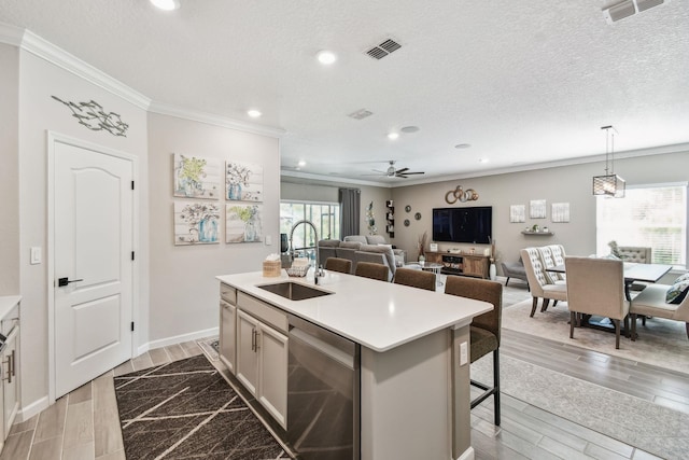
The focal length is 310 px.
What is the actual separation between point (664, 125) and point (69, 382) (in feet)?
24.2

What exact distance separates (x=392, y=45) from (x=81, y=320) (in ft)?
11.4

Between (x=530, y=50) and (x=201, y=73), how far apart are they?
2.77m

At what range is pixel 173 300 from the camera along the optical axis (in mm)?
3535

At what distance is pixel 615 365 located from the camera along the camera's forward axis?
10.1ft

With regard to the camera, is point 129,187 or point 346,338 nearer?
point 346,338

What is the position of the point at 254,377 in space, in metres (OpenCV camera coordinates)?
(-0.67, 1.09, 2.26)

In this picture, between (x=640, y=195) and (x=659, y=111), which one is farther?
(x=640, y=195)

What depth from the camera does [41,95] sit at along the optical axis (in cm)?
236

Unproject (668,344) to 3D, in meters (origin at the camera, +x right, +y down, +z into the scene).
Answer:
(3.79, 1.34, 3.57)

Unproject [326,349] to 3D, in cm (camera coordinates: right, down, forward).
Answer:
(-9, 61, 155)

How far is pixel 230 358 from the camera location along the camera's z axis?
266 cm

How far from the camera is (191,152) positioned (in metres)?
3.65

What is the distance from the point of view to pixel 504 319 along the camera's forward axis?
4.54m

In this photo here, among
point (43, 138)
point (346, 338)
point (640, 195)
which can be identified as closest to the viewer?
point (346, 338)

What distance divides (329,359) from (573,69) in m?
3.15

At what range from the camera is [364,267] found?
329cm

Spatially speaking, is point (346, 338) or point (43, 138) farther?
point (43, 138)

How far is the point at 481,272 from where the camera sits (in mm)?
7785

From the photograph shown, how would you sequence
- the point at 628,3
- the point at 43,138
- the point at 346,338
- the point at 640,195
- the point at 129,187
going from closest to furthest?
the point at 346,338
the point at 628,3
the point at 43,138
the point at 129,187
the point at 640,195

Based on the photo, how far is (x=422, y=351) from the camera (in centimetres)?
154

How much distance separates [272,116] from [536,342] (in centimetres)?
427

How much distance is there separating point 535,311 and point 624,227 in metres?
2.87
